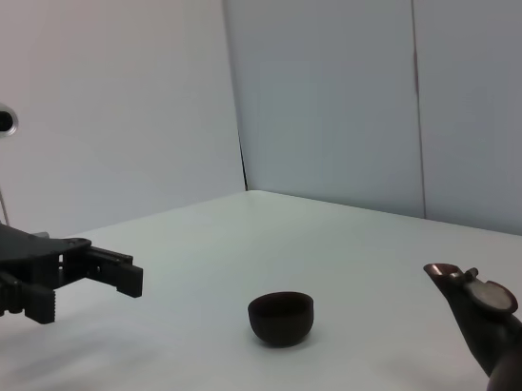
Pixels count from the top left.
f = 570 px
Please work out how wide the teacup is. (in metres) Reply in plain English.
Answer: The teacup is approximately 0.049 meters in width.
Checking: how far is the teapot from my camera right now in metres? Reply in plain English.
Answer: Relative to the camera, the teapot sits at a depth of 0.281 meters.
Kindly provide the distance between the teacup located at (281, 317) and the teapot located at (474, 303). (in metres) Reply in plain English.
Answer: The teacup and the teapot sit about 0.204 meters from each other.
